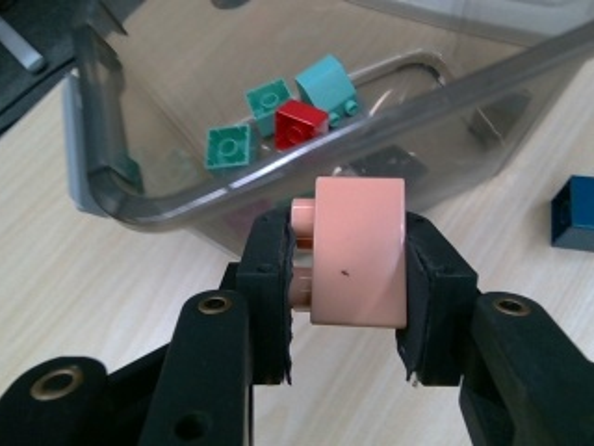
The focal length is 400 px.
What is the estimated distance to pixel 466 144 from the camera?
0.199 metres

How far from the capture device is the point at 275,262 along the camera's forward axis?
79 mm

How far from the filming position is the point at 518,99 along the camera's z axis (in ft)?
0.564

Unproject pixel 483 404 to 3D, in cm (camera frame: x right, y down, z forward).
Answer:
(3.2, 3.1, 6.9)

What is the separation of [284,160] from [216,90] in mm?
220

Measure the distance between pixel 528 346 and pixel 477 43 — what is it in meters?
0.309

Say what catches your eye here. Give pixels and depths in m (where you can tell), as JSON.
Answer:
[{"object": "pink brick", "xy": [359, 249], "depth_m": 0.094}, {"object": "dark blue brick", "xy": [587, 216], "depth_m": 0.209}, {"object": "red brick", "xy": [299, 121], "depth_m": 0.268}, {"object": "clear plastic bin", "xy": [190, 199]}, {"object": "teal brick", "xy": [329, 84], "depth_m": 0.283}]

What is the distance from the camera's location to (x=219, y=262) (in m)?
0.279

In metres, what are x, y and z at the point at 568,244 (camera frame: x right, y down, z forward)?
(0.158, 0.012, 0.229)

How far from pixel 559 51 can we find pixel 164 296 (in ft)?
0.840

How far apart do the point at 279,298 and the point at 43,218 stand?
32.6 centimetres

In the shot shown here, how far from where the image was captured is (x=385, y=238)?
0.094 m

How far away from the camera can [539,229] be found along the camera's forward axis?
0.795ft

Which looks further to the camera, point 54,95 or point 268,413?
point 54,95

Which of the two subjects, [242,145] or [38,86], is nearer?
[242,145]

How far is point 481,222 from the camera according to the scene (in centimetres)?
25.2

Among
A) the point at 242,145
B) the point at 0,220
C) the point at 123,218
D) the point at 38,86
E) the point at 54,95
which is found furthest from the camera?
the point at 38,86

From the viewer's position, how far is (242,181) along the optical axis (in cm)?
14.6
